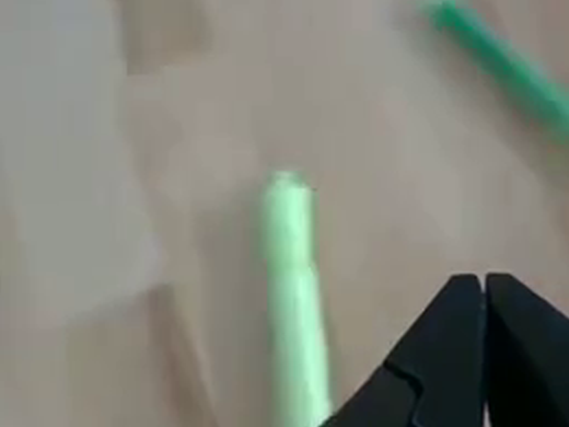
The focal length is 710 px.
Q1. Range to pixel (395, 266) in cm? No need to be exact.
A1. About 23 centimeters.

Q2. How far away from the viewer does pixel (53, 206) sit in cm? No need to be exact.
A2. About 25 centimeters.

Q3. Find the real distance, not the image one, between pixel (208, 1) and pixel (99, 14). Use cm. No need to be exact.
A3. About 4 centimeters.

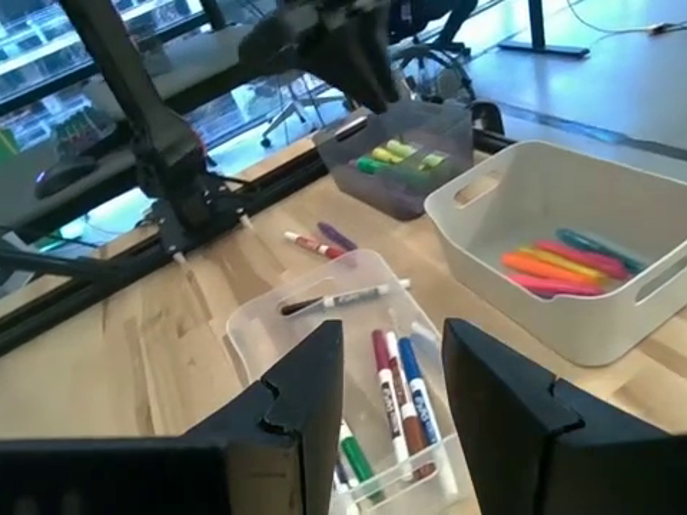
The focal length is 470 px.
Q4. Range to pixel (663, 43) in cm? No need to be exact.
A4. About 259 centimeters.

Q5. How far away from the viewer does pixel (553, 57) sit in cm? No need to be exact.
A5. About 296 centimeters.

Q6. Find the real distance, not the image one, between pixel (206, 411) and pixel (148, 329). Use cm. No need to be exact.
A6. About 18 centimeters.

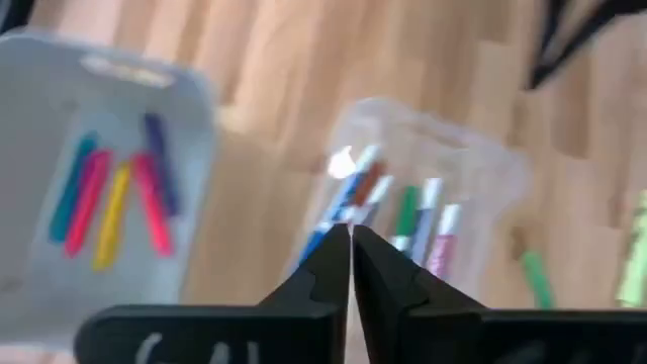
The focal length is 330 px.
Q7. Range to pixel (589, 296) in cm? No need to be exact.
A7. About 31 centimeters.

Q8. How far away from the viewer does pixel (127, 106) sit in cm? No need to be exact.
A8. About 27 centimeters.

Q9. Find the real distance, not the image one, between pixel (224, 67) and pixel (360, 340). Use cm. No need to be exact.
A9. About 26 centimeters.

